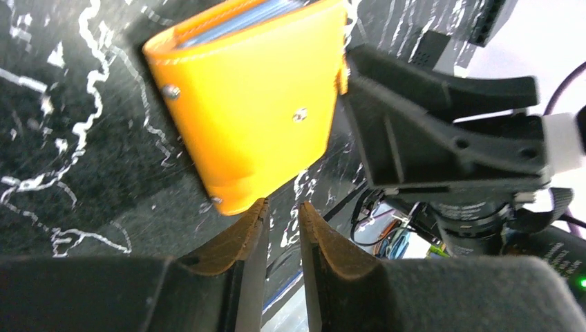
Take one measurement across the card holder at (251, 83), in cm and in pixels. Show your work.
Real size ~ 8.2 cm
Opposite edges: (179, 132), (343, 54)
Size in the image = sqrt((343 - 179)**2 + (132 - 54)**2) = 182 px
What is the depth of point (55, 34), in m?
0.084
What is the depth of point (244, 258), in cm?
7.8
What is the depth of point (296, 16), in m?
0.112
